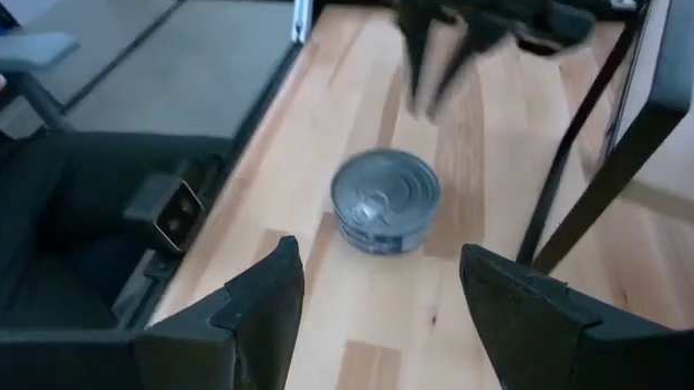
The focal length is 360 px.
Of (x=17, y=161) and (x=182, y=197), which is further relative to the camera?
(x=17, y=161)

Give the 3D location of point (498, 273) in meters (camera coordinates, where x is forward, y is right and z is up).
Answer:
(0.082, 0.035, -0.018)

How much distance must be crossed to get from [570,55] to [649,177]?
0.377 m

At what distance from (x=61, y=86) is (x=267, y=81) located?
210.5 centimetres

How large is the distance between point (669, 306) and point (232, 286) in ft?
0.999

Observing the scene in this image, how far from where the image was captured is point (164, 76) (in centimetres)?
192.5

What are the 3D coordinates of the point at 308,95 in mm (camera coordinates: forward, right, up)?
(416, -44, 115)

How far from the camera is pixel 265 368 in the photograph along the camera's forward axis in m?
0.072

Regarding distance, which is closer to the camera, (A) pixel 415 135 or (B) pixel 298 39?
(A) pixel 415 135

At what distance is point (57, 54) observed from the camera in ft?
2.099

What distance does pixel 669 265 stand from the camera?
0.857 ft

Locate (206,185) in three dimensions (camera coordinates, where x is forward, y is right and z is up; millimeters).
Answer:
(338, -131, 9)

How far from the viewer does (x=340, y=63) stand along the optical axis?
452 millimetres

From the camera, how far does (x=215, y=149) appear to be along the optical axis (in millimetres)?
367

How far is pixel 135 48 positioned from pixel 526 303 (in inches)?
102.33

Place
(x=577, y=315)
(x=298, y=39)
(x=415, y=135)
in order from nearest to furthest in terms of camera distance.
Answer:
(x=577, y=315) → (x=415, y=135) → (x=298, y=39)

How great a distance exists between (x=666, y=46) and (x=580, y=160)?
0.236 metres

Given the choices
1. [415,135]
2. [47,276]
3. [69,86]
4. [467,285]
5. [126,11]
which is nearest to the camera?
[467,285]

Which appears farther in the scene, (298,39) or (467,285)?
(298,39)

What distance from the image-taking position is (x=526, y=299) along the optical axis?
0.072m

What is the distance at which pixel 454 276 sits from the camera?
0.267 metres

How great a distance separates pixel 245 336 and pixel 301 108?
361 millimetres

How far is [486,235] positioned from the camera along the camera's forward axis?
0.288 metres
